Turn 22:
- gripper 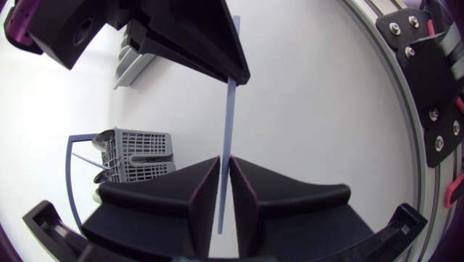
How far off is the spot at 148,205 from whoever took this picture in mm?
35
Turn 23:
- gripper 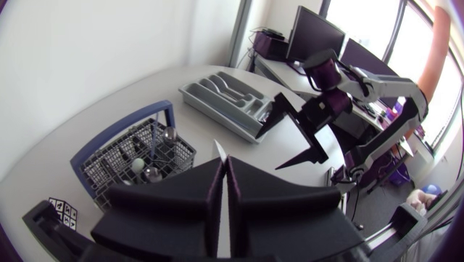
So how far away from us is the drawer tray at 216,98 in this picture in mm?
623
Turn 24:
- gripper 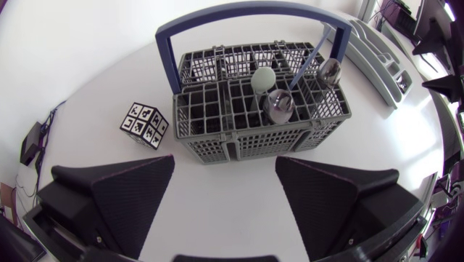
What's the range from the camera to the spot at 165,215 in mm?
232
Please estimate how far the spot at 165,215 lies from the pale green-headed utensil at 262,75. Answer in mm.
260
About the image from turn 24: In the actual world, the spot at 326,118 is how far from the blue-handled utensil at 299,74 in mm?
60
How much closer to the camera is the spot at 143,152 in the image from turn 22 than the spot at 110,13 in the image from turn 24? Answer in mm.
72
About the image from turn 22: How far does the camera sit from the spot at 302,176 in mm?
170
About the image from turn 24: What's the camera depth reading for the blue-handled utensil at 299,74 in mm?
179
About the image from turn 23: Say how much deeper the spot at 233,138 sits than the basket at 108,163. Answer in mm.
294
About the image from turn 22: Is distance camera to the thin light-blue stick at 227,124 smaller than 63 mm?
No
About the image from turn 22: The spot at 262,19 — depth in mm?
220
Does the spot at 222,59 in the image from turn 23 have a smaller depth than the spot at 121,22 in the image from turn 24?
No
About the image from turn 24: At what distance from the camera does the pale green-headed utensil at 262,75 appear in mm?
146
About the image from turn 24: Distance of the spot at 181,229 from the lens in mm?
219
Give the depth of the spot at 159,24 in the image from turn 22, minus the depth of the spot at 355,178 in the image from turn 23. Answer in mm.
-286
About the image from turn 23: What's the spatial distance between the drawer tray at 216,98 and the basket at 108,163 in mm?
450
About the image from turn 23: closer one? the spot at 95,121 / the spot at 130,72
spot at 95,121
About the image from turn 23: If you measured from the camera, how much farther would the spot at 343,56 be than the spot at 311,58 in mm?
981
